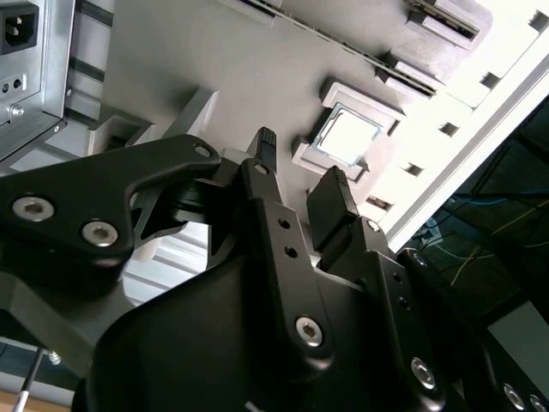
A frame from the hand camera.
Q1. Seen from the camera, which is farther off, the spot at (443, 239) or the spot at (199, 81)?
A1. the spot at (443, 239)

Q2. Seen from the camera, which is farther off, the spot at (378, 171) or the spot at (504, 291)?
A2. the spot at (504, 291)

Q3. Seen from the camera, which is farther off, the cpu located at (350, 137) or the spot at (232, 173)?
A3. the cpu located at (350, 137)

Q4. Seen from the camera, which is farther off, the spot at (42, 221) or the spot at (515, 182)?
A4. the spot at (515, 182)

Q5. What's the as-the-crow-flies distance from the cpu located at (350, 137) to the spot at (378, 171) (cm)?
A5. approx. 4.6 centimetres

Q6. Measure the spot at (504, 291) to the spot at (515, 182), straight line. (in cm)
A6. approx. 63.4 centimetres

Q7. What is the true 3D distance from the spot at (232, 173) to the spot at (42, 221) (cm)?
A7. approx. 6.6 centimetres

